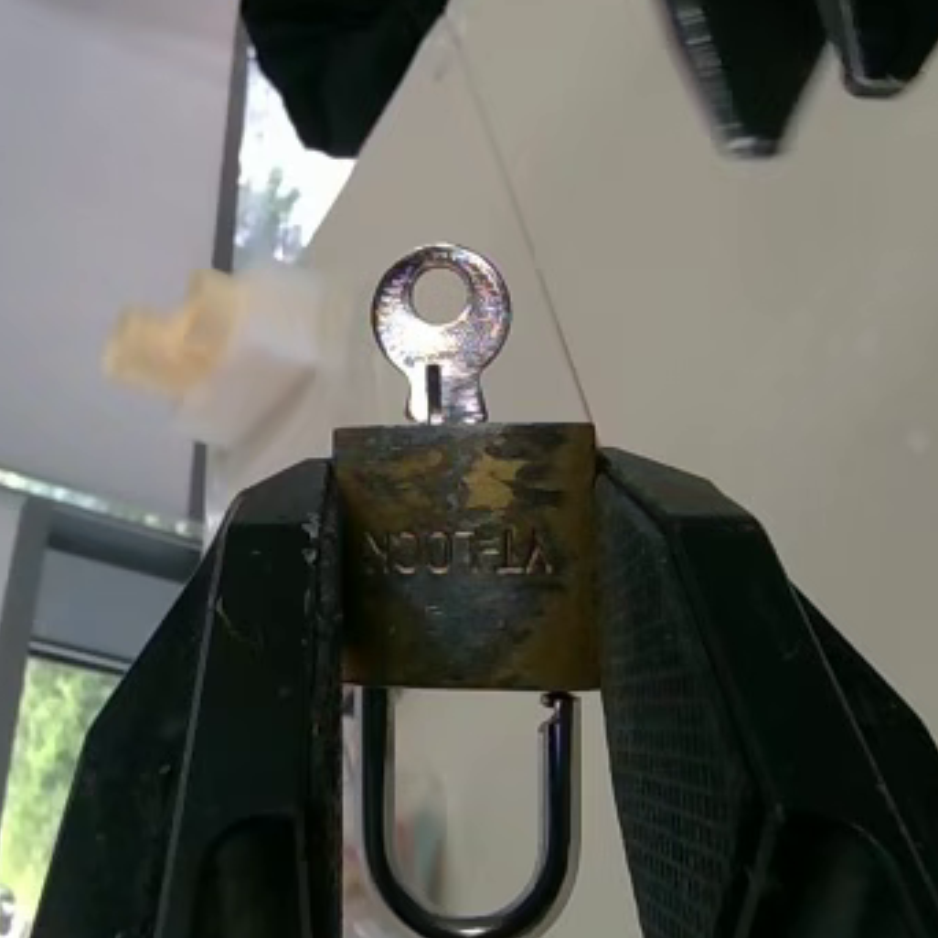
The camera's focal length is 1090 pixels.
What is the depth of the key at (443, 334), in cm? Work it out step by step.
Real span ≈ 1.3 cm
Endpoints: (374, 334), (506, 334)
Apparent span = 506 − 374 = 132 px
Distance from the camera = focal length × real span ÷ apparent span = 1090 × 1.3 ÷ 132 = 10.7 cm
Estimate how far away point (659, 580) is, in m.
0.074
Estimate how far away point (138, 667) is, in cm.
7.1
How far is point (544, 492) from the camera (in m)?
0.094
